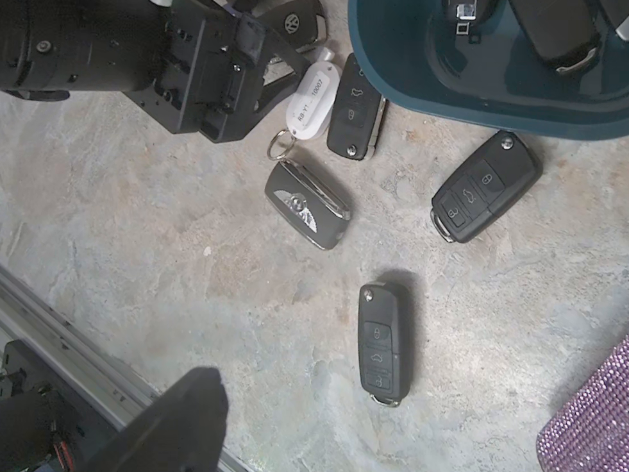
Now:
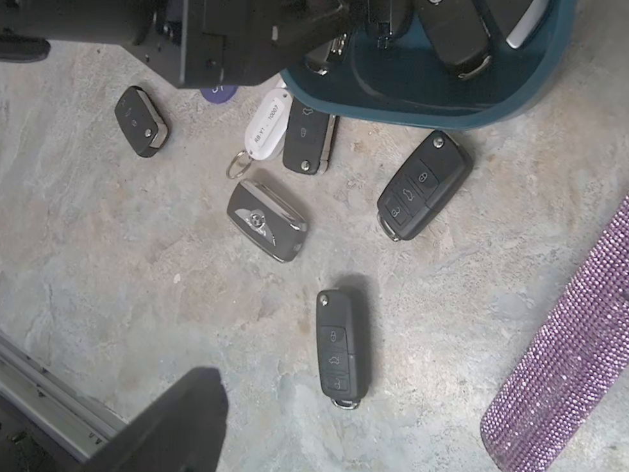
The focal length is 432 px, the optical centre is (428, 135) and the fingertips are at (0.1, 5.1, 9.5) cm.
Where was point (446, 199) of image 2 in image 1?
[510, 204]
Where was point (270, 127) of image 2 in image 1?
[315, 104]
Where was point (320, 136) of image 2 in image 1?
[369, 120]
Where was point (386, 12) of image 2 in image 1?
out of view
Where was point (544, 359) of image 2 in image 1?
[619, 393]
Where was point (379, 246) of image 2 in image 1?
[429, 244]
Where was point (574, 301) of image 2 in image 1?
out of view
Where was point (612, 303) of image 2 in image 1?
out of view
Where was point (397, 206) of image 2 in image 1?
[455, 207]
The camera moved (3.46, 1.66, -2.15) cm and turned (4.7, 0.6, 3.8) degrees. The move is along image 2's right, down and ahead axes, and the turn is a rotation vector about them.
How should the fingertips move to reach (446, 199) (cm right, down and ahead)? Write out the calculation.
Match in image 1: (510, 204)
Lens distortion: small
Corrected for the turn = (510, 204) rotated by (-4.7, -0.6, -3.8) degrees = (512, 235)
Disparity in x = 512 − 446 = 66 px
Pixels from centre = 512 − 428 = 84 px
Depth = (focal length × move right − pixels from centre × move ahead) / disparity = (432 × 3.46 − 84 × (-2.15)) / 66 = (1494.72 − (-180.6)) / 66 = 1675.32 / 66 = 25.4 cm
Right of the camera ≈ 1.0 cm
Down from the camera ≈ 3.5 cm
From the fingertips = (right, down, depth) − fingertips = (1.0, 3.5, 25.4) − (0.1, 5.1, 9.5) = (0.9, -1.6, 15.9) cm
Would closing now pinch that exact spot? no
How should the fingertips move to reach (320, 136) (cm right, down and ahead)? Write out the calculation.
Match in image 1: (369, 120)
Lens distortion: small
Corrected for the turn = (369, 120) rotated by (-4.7, -0.6, -3.8) degrees = (365, 160)
Disparity in x = 365 − 320 = 45 px
Pixels from centre = 365 − 428 = -63 px
Depth = (focal length × move right − pixels from centre × move ahead) / disparity = (432 × 3.46 − (-63) × (-2.15)) / 45 = (1494.72 − 135.45) / 45 = 1359.27 / 45 = 30.2 cm
Right of the camera = (x − centre x) × depth / focal length = (320 − 428) × 30.2 / 432 = -7.5 cm
Down from the camera = (y − centre y) × depth / focal length = (136 − 135) × 30.2 / 432 = 0.1 cm
From the fingertips = (right, down, depth) − fingertips = (-7.5, 0.1, 30.2) − (0.1, 5.1, 9.5) = (-7.6, -5.0, 20.7) cm
Would closing now pinch that exact spot? no
